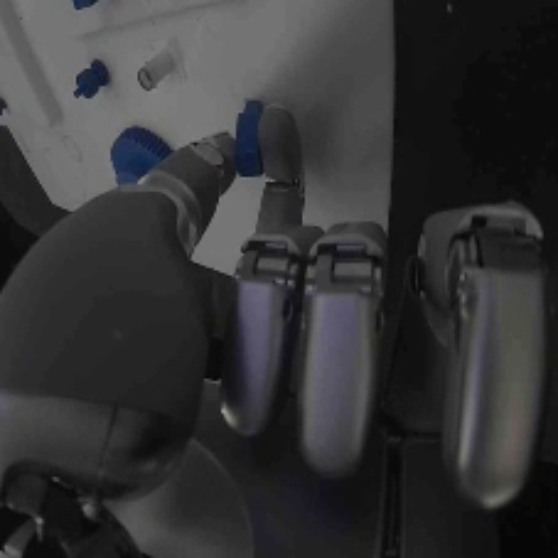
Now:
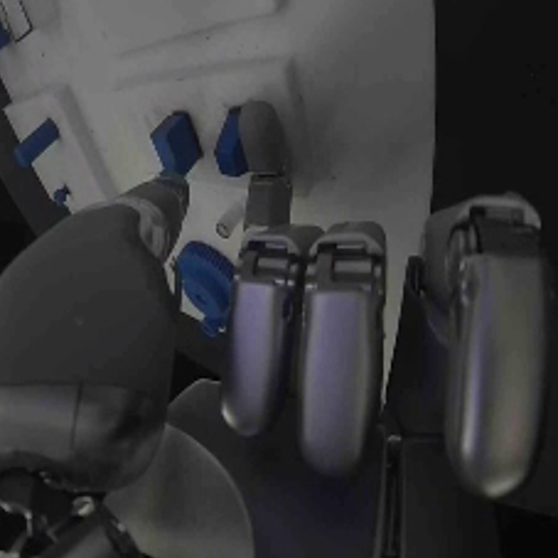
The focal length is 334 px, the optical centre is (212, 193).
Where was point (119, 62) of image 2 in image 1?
out of view
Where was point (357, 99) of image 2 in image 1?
out of view
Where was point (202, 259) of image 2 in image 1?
[134, 141]
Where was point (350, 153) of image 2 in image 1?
out of view
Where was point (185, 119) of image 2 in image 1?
out of view
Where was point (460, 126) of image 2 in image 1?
out of view
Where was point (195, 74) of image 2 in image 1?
out of view
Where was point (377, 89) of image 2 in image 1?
out of view
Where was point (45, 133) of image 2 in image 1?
out of view
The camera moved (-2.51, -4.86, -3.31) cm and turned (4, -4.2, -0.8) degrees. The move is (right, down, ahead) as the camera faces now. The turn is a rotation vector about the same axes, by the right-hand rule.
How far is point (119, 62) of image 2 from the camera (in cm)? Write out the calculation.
In image 1: out of view, so can't triangulate
Depth by eye ~ 18.4 cm
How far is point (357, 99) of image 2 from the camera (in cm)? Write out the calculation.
In image 1: out of view, so can't triangulate
Depth by eye ~ 11.5 cm
